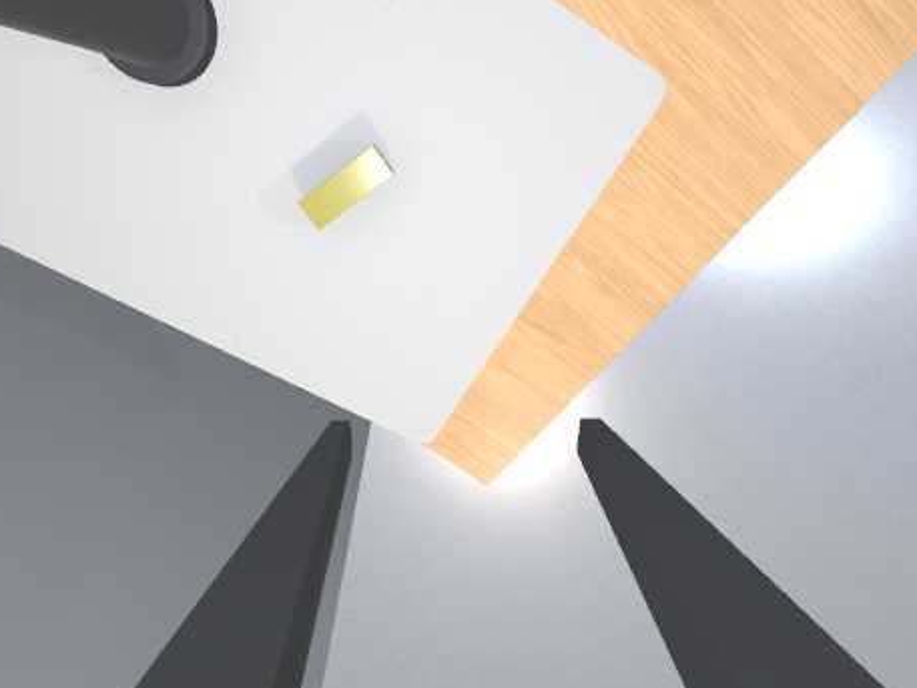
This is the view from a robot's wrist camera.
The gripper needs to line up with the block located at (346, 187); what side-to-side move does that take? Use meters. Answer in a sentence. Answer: The left/right gap between the gripper fingers and the block located at (346, 187) measures 0.076 meters left.
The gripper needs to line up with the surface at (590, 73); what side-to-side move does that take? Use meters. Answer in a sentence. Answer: The left/right gap between the gripper fingers and the surface at (590, 73) measures 0.121 meters right.
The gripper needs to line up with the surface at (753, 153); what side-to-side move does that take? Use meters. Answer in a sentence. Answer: The left/right gap between the gripper fingers and the surface at (753, 153) measures 0.267 meters right.
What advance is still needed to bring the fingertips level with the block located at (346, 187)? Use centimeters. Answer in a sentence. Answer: The forward distance from the fingertips along the approach axis to the block located at (346, 187) is 27.8 centimeters.
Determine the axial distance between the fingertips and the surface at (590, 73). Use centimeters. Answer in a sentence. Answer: Depth-wise, along the approach, the surface at (590, 73) lies in front of the fingers by 30.5 centimeters.
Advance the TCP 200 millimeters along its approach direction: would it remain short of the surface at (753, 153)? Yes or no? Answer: yes
